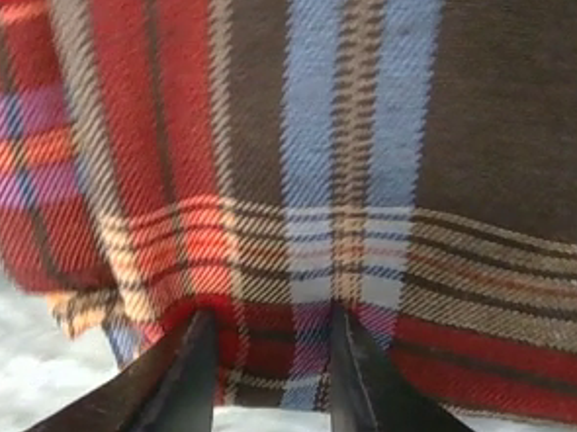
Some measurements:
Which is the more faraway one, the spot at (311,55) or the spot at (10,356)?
The spot at (10,356).
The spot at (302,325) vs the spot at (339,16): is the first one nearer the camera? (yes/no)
No.
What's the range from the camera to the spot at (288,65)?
Approximately 113mm.
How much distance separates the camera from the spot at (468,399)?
Approximately 144mm.
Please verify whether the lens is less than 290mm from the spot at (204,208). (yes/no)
Yes.
